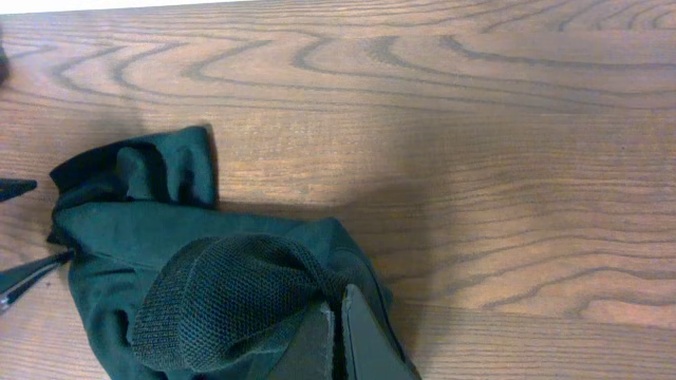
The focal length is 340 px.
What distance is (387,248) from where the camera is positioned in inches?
12.78

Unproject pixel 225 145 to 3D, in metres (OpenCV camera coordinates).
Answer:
(-0.122, -0.048, 0.383)

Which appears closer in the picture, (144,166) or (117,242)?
(117,242)

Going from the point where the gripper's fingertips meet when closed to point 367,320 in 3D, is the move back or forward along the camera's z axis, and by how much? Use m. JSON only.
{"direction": "back", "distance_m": 0.020}

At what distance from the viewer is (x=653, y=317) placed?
27.7cm

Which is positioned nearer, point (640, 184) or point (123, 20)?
point (640, 184)

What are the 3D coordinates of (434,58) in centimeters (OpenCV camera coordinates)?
(10.9, -14.2, 37.2)

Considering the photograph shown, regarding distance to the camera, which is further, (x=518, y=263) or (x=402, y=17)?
(x=402, y=17)

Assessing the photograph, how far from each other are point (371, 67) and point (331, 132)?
8.9cm

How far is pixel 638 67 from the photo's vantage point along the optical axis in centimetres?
33.5

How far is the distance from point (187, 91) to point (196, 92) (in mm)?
13

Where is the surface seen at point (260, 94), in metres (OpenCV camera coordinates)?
(-0.086, -0.108, 0.394)

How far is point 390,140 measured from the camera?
0.35 meters

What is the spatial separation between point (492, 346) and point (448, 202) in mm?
130

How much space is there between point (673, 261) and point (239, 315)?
36.6 cm

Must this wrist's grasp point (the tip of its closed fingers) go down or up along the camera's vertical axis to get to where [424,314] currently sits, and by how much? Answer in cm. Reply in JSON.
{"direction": "down", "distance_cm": 7.7}

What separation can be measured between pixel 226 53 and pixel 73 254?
0.920 feet

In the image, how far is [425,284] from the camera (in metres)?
0.31

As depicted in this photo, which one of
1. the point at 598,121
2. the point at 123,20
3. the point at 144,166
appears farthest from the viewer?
the point at 123,20

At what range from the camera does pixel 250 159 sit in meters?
0.37

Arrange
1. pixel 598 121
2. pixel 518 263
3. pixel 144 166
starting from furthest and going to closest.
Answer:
1. pixel 144 166
2. pixel 598 121
3. pixel 518 263

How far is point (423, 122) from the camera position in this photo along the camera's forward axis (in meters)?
0.35

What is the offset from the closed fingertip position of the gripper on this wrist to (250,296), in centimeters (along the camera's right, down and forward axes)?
(-2.3, -0.4, 0.2)

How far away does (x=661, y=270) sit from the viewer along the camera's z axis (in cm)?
28.5

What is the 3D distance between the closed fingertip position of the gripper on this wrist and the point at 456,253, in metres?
0.25

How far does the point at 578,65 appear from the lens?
0.34 metres

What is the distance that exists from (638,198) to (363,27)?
0.32 meters
